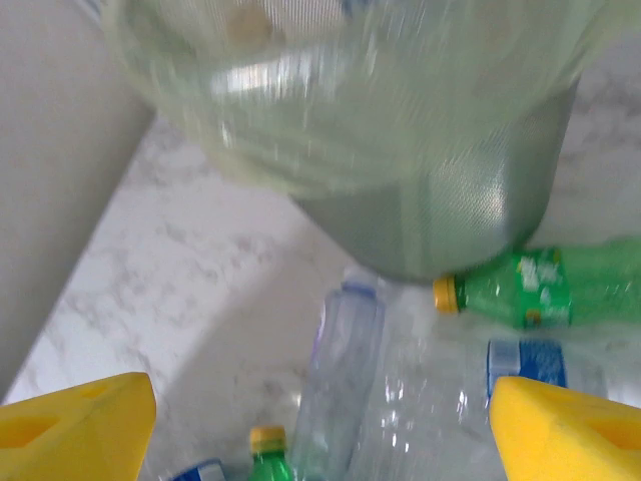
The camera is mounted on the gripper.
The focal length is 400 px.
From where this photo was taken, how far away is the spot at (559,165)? ~369 mm.
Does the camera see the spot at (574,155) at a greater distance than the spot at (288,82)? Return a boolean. True
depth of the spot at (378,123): ~150 mm.
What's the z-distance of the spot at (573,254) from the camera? ~275 mm.
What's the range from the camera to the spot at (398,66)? ~123 mm.
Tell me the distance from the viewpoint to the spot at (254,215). ~503 mm.
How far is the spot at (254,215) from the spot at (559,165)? ~339 mm.
